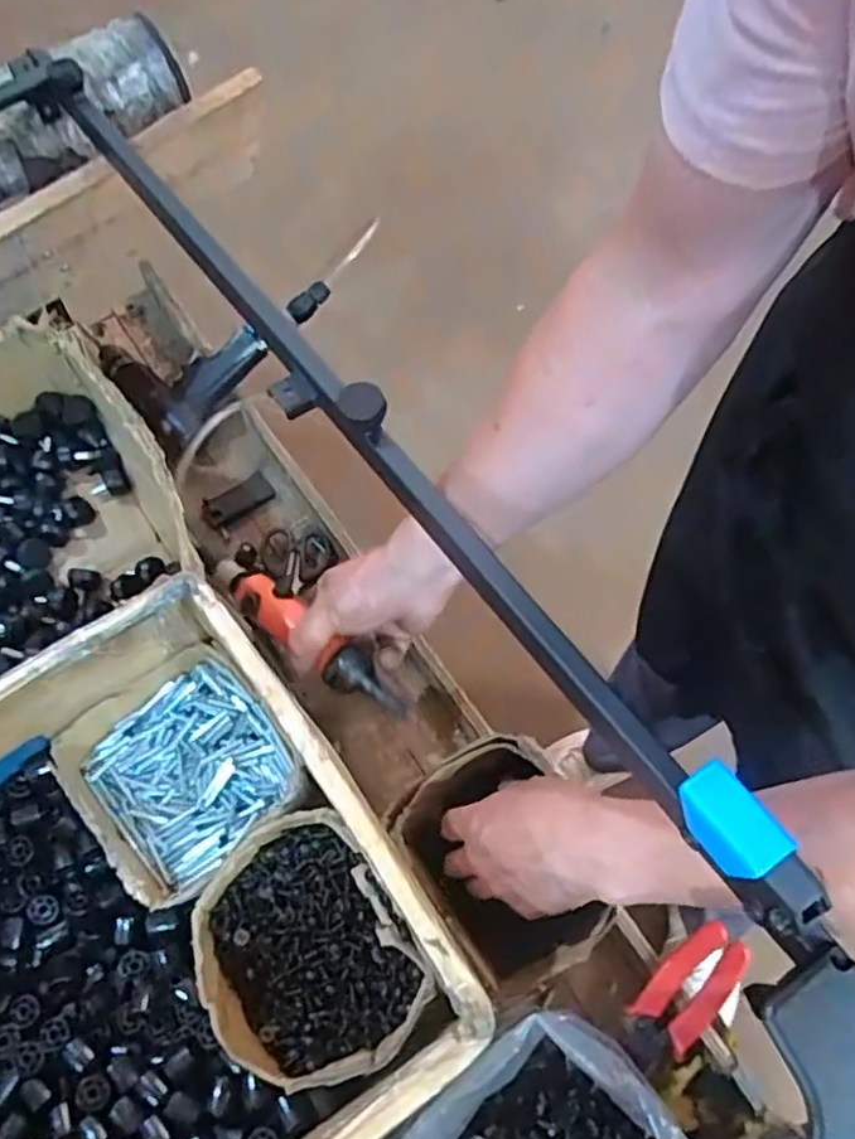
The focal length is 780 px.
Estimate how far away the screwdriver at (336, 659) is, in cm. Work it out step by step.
Edges: (228, 580), (409, 713)
Actual size across the view ≈ 18.4 cm
Apparent size = sqrt((409 - 228)^2 + (713 - 580)^2) = 225 px
Depth = focal length * actual size / apparent size = 780 * 18.4 / 225 = 63.8 cm
